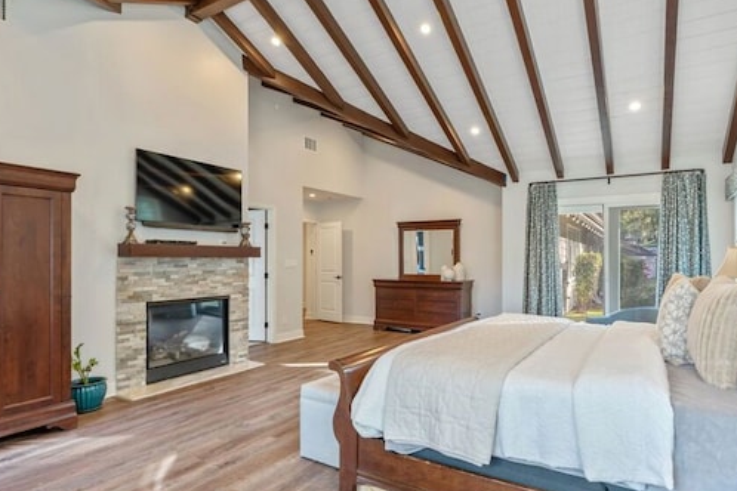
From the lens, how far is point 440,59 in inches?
191

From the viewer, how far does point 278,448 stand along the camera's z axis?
9.52 ft

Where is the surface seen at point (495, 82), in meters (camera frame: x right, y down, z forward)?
(1.45, -1.85, 4.98)

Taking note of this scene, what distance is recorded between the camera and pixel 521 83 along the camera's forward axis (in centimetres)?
492

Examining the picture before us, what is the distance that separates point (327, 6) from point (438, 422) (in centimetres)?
413

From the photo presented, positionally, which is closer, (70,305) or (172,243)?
(70,305)

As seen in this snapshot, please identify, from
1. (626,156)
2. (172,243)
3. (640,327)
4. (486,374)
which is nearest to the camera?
(486,374)

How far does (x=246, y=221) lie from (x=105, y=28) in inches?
88.3

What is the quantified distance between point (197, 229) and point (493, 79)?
143 inches

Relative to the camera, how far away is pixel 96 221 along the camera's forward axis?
4091 millimetres

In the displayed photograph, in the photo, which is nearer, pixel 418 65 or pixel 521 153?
pixel 418 65

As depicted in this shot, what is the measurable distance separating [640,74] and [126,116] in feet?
16.5

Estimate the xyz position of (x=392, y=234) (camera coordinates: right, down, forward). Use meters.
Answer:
(0.47, -0.20, 8.08)

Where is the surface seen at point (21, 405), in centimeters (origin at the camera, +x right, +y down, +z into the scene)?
(-232, 109, 314)

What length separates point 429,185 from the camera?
304 inches

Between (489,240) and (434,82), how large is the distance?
299 cm

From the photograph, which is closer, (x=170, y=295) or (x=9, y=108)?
(x=9, y=108)

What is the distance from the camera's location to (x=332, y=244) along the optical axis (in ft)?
28.6

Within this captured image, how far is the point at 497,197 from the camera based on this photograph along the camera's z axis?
7.16 meters

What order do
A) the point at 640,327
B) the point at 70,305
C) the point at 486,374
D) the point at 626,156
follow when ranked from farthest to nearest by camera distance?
the point at 626,156, the point at 70,305, the point at 640,327, the point at 486,374

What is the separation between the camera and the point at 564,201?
20.9ft

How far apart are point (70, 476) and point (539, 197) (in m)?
6.04

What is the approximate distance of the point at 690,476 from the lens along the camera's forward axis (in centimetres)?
143
